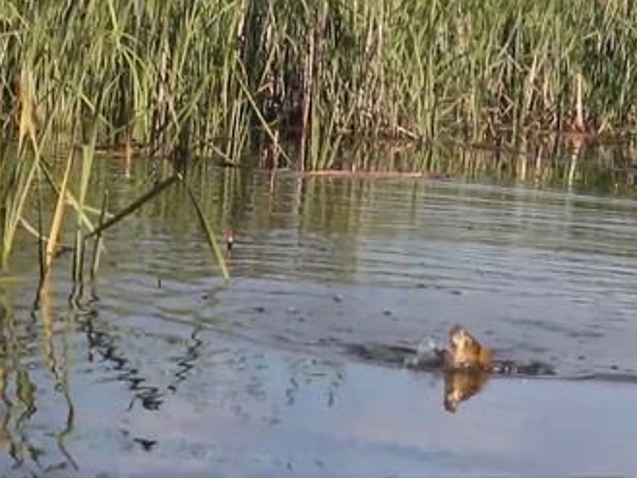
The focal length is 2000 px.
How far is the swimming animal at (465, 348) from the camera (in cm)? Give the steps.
Endpoints: (442, 354), (492, 355)
True size ≈ 14.2 cm
Apparent size = sqrt((492 - 442)^2 + (355 - 354)^2) = 50 px
Depth = focal length * true size / apparent size = 2000 * 14.2 / 50 = 568.0 cm
